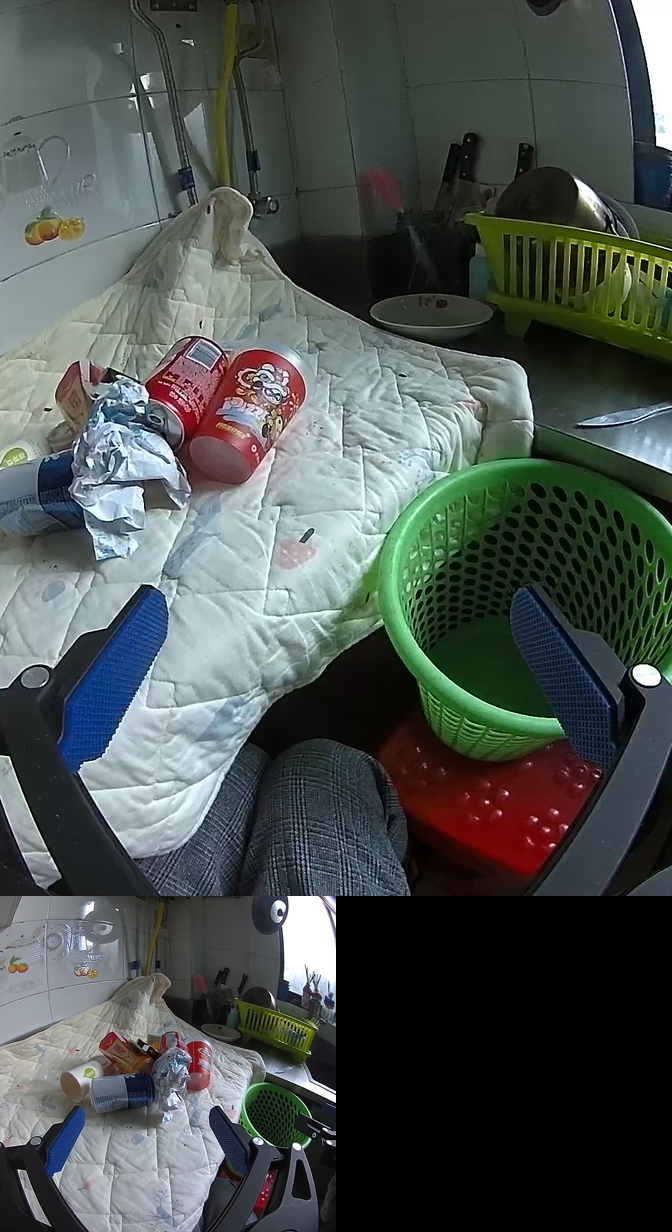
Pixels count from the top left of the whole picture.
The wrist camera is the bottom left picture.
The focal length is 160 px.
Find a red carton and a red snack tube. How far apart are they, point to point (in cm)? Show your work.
Red carton: pixel (119, 1052), depth ≈ 35.2 cm
Red snack tube: pixel (198, 1065), depth ≈ 32.7 cm
Difference across the image ≈ 17.3 cm
Depth difference = 35.2 − 32.7 = 2.5 cm
Distance = √(difference across the image² + depth difference²) = √(17.3² + 2.5²) = 17.5 cm
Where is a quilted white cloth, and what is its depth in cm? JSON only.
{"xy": [119, 1154], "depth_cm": 21.3}
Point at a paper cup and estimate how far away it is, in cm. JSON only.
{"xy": [81, 1076], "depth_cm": 28.5}
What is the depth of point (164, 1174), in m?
0.185
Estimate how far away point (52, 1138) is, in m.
0.070
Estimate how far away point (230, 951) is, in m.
0.697
